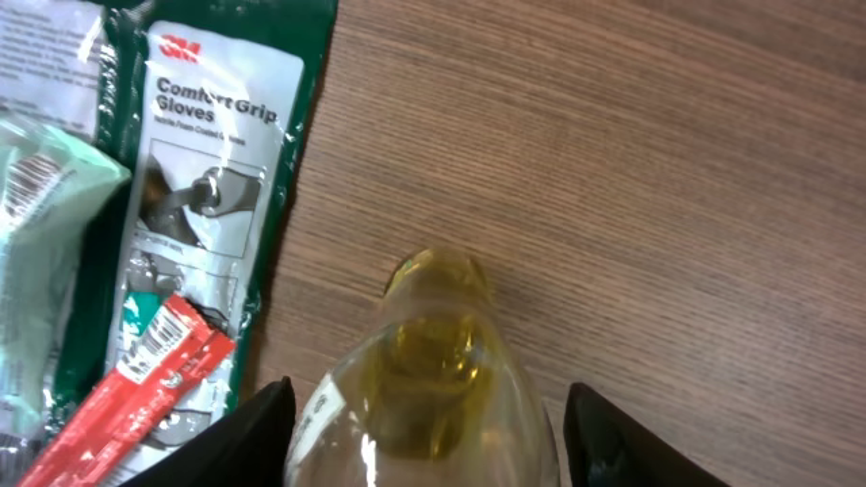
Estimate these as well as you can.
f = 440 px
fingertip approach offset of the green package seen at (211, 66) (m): 0.12
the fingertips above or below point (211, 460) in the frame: above
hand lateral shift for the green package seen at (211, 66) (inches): 3 to the left
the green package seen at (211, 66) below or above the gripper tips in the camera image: above
